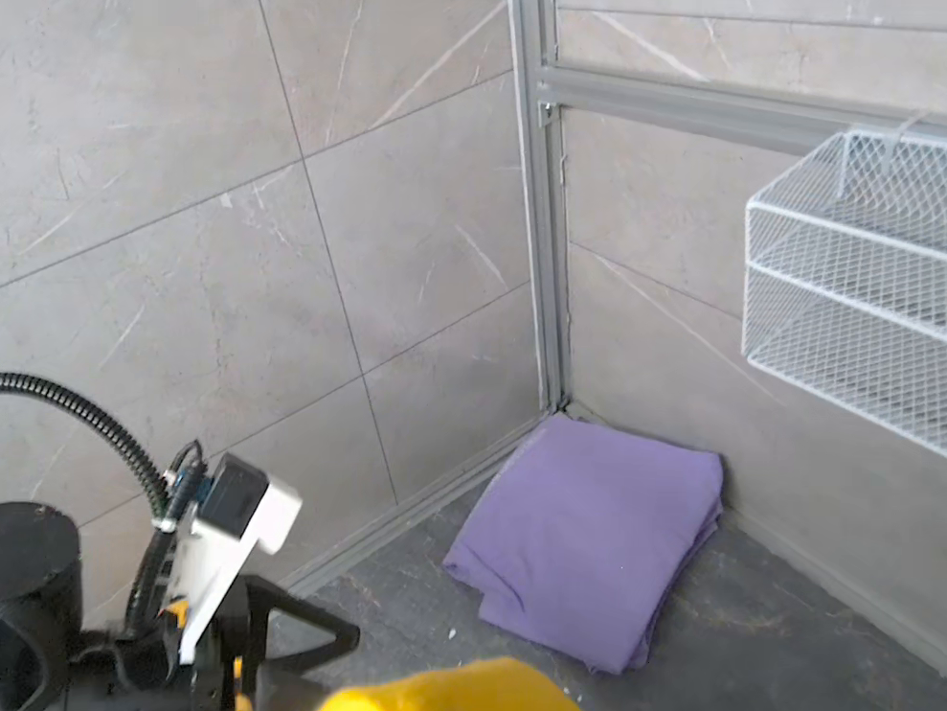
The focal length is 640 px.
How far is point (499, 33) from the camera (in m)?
0.676
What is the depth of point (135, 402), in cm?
65.5
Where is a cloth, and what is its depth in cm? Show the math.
Location: (597, 512)
Opposite edges: (529, 639), (635, 436)
Apparent size = √((635 − 529)² + (639 − 436)²) = 229 px
Actual size ≈ 26.4 cm
Depth = focal length × actual size ÷ apparent size = 640 × 26.4 ÷ 229 = 73.8 cm
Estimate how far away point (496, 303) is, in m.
0.829
